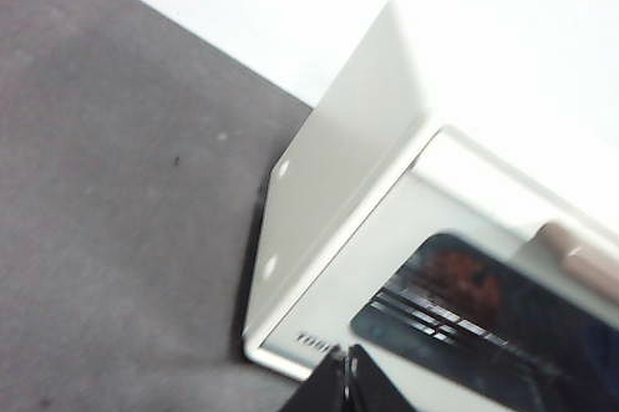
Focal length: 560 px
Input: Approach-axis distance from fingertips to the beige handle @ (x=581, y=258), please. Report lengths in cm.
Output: Approx. 13 cm.
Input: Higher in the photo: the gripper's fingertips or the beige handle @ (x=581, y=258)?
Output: The beige handle @ (x=581, y=258).
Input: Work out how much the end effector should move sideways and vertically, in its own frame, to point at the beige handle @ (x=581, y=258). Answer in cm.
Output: Right: 11 cm, down: 3 cm.
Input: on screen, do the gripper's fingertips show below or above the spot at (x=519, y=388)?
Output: Above.
